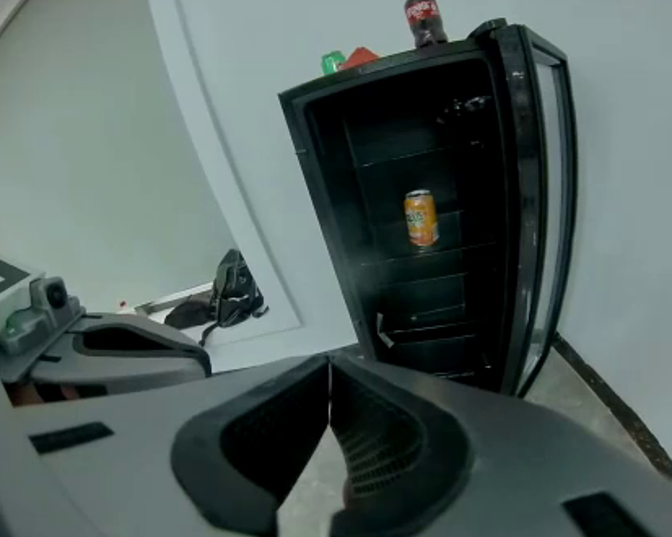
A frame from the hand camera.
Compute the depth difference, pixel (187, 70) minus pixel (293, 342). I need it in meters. -0.546
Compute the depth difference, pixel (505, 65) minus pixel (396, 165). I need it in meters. -0.391
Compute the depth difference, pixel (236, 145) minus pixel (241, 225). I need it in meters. -0.138
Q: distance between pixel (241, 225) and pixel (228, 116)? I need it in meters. 0.359
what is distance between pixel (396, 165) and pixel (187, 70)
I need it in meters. 0.706
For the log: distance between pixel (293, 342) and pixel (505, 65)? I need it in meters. 1.135
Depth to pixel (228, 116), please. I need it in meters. 0.621
